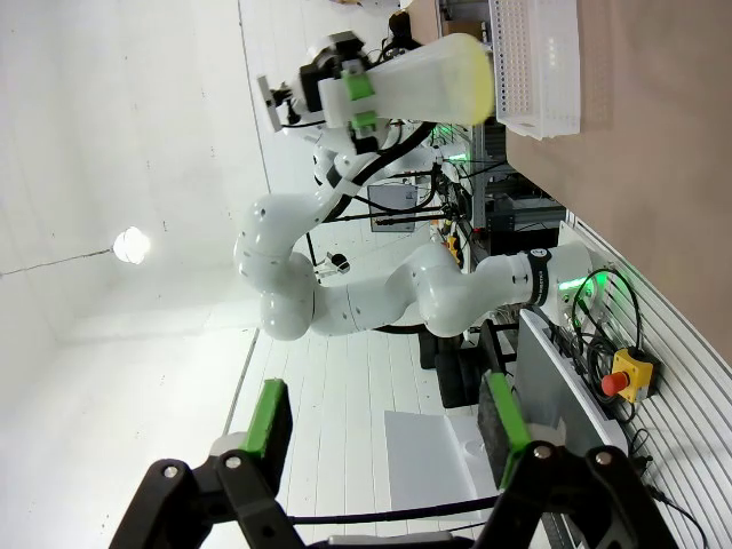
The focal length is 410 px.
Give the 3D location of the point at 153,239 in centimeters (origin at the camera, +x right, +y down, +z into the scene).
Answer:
(-225.6, -43.5, 397.2)

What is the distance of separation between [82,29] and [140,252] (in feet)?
7.913

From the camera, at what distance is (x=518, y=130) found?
0.638 m

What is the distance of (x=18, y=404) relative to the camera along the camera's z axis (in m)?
2.478

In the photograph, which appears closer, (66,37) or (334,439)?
(334,439)

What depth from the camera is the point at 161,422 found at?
2.495 m

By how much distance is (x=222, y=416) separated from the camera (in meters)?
2.574

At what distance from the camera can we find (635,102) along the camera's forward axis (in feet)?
1.317

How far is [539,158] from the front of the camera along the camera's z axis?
0.739 meters

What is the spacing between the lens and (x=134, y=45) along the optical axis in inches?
115.74

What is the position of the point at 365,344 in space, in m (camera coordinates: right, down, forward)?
(-0.015, 0.510, 3.273)

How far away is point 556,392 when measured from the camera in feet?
3.066

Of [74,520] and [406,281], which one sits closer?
[406,281]

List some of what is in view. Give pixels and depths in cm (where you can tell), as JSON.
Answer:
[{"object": "basket", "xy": [538, 63]}, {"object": "yellow-green liquid", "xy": [480, 76], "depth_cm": 37.5}, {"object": "flask", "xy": [428, 80], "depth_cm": 38.0}]

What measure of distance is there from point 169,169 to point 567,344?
3820mm

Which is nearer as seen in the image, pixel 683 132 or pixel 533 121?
pixel 683 132

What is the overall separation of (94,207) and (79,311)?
1109mm

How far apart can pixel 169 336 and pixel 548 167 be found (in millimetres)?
3395
